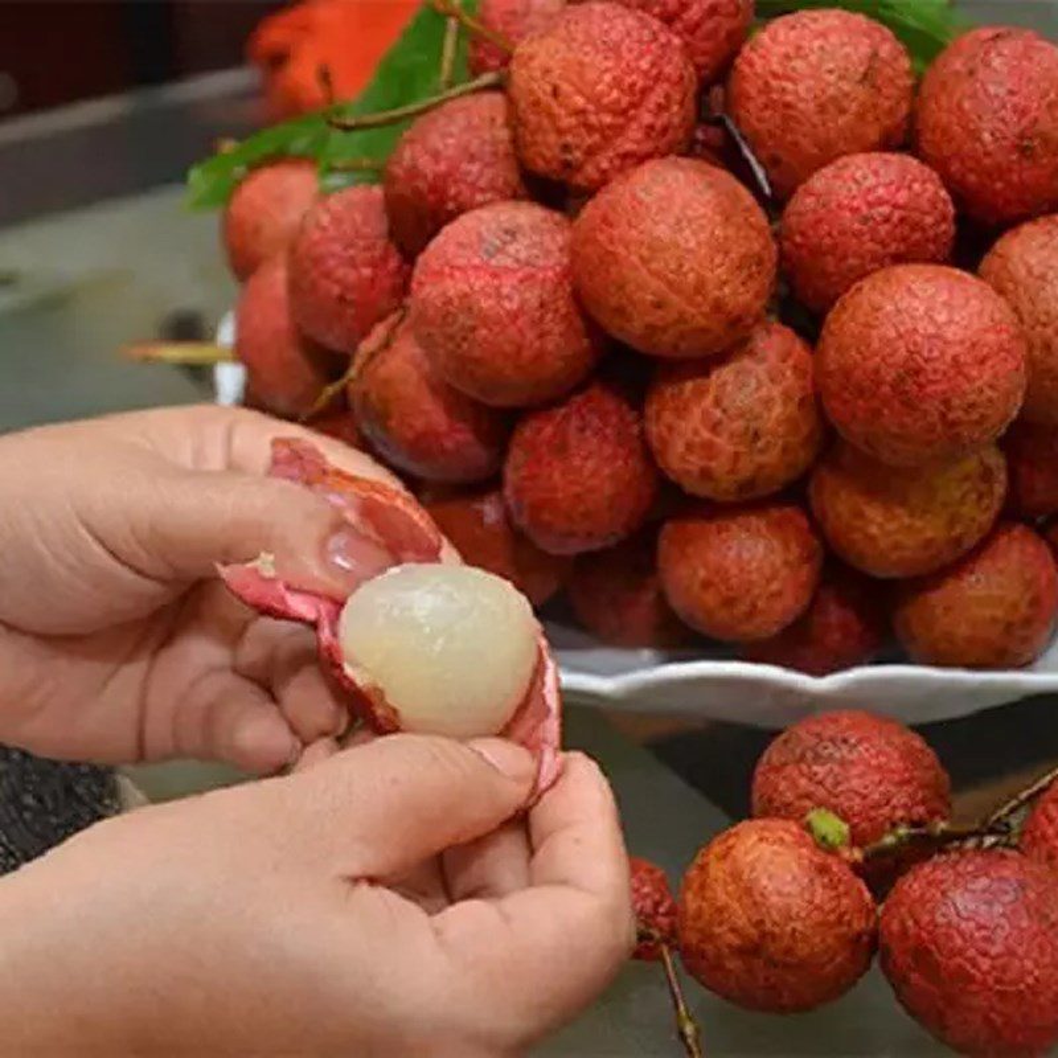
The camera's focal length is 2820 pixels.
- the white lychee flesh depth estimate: 40.2 cm
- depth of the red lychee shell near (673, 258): 44.0 cm
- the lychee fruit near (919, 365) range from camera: 43.3 cm
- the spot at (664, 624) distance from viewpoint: 48.4 cm
